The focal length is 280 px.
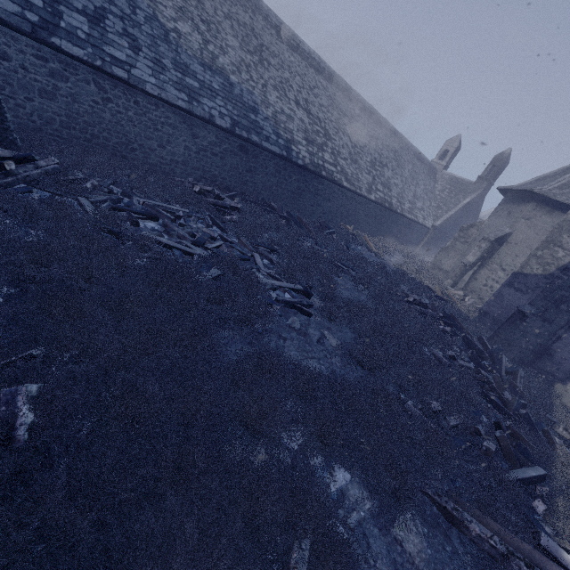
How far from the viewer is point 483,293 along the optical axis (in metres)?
17.9

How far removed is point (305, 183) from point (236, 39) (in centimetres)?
725

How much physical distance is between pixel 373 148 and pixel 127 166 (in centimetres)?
1902

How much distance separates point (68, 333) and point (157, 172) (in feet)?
32.3

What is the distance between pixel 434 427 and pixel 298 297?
4197 mm

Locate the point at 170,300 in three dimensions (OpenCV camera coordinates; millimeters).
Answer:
(-1965, 268, 4895)

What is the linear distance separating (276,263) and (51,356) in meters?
6.02

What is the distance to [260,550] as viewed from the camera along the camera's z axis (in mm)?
2625

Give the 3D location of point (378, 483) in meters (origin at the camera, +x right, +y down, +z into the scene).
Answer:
(1.24, 2.63, 3.79)

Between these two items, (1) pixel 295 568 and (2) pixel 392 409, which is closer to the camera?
(1) pixel 295 568

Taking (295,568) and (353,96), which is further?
(353,96)

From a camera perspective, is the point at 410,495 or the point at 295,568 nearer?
the point at 295,568

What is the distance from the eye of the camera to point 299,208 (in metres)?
17.2

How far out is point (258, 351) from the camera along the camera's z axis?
5.32 meters

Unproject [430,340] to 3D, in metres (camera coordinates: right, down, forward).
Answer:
(4.55, 1.74, 8.90)

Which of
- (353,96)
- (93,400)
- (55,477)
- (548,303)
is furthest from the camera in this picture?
(353,96)

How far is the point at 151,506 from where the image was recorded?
8.08 feet

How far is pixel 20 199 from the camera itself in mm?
5637

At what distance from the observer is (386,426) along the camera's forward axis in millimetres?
4523

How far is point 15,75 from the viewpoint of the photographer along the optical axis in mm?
7953

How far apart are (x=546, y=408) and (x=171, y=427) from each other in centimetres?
1126

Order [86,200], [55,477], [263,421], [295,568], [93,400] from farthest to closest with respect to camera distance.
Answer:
[86,200]
[263,421]
[93,400]
[295,568]
[55,477]

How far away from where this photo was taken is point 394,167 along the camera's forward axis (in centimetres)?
2492
